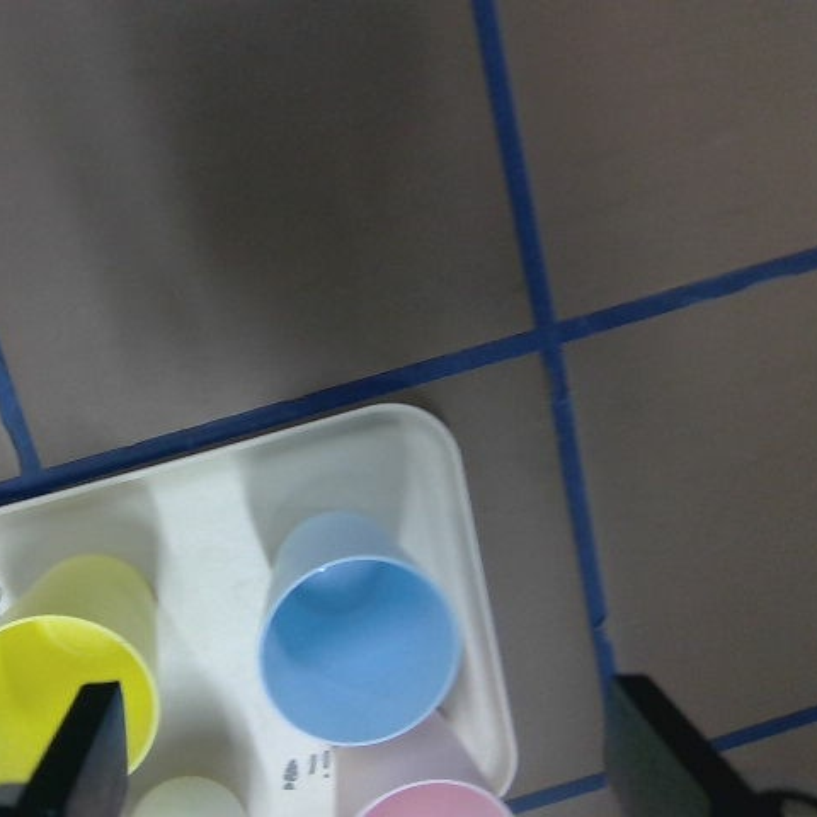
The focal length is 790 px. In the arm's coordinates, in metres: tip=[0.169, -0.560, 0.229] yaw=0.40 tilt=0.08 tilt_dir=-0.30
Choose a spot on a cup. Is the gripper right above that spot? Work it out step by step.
Cup: at (84, 645)
Going straight down, the gripper lands at: (303, 465)
Error right in the picture: about -0.100 m
Error up in the picture: about -0.075 m
Picture right, in the arm's axes = (cos(yaw), sin(yaw)) = (cos(0.40), sin(0.40)) = (0.921, 0.389)
Picture up, in the arm's axes = (-sin(yaw), cos(yaw)) = (-0.389, 0.921)
Move = error right * picture right + error up * picture up = -0.100 * (0.921, 0.389) + (-0.075) * (-0.389, 0.921) = (-0.063, -0.108) m
Target = tip + move = (0.169, -0.560) + (-0.063, -0.108) = (0.106, -0.668) m
Distance to move = sqrt((-0.063)^2 + (-0.108)^2) = 0.125 m
Lined up (within 0.02 m)? 0.125 >= 0.02, so no
